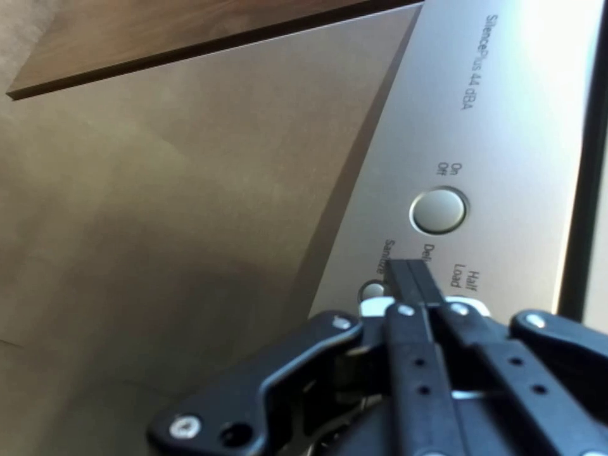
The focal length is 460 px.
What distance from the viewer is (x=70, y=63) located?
528mm

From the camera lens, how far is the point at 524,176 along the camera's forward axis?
0.182 meters

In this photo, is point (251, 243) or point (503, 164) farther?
point (251, 243)

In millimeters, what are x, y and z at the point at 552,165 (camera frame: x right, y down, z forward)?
(98, -24, 178)

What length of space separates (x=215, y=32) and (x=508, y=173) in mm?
282

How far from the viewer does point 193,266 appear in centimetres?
28.1

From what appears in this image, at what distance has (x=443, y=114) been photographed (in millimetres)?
217

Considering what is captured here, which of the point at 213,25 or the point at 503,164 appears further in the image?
the point at 213,25

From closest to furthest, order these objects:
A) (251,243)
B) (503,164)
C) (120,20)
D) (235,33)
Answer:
(503,164) < (251,243) < (235,33) < (120,20)

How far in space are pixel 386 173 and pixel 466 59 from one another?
0.069 metres

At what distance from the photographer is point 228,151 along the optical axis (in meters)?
0.311

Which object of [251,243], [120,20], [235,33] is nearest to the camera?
[251,243]

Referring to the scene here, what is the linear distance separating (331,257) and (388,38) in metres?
0.143

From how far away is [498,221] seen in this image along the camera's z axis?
0.179 m

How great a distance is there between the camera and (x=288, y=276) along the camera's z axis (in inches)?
9.44

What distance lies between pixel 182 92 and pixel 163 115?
23 mm

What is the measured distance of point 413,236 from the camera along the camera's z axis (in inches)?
7.71

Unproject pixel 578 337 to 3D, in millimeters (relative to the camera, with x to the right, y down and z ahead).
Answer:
(66, 27, 109)

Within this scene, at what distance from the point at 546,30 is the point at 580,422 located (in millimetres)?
190

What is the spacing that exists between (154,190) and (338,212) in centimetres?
15.8

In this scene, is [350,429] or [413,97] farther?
[413,97]

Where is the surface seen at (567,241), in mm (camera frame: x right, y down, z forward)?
(95, 5, 164)

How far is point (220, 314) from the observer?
0.254 m
